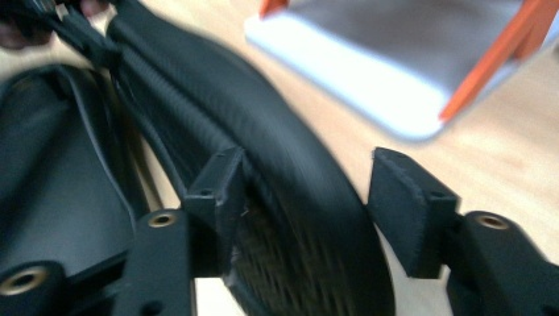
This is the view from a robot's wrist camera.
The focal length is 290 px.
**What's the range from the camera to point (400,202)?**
about 8.1 cm

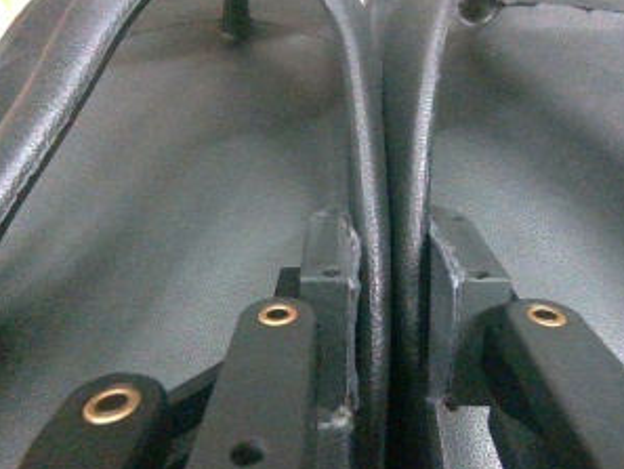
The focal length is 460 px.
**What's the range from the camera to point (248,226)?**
about 13.2 cm

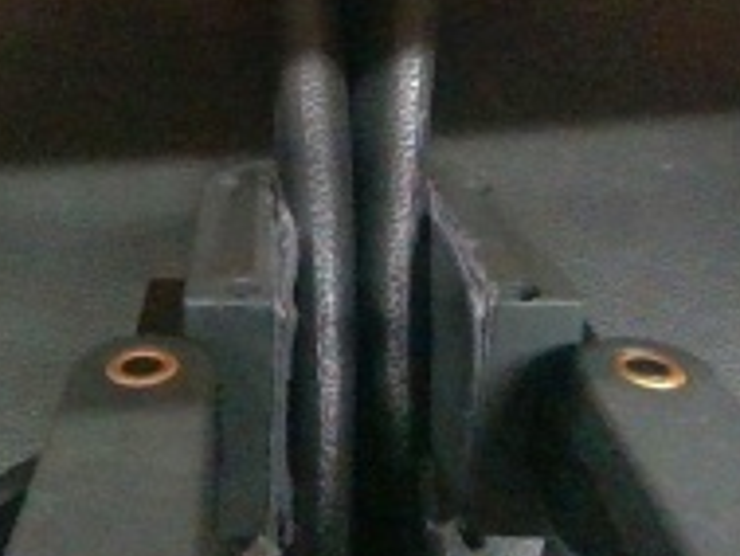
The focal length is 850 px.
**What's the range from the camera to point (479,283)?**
about 8.2 cm

